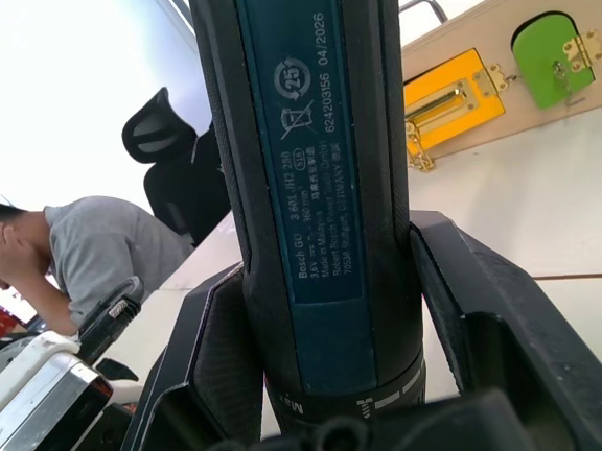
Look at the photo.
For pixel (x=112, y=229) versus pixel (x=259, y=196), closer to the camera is pixel (x=259, y=196).
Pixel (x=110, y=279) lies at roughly 0.91 metres from the camera.
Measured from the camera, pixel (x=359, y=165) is 0.06 metres away.
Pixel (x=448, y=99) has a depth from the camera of 0.39 metres.
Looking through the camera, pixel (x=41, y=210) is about 0.95 metres away.
